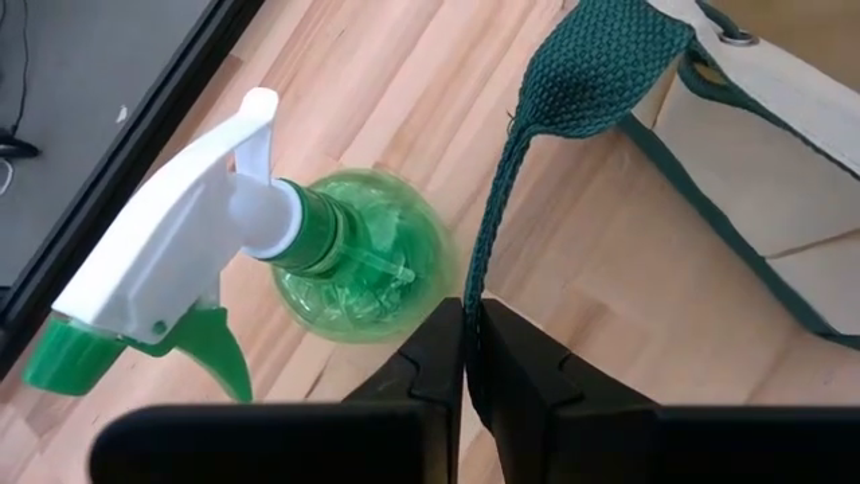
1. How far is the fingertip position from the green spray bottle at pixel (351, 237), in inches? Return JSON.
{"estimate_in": 3.2}
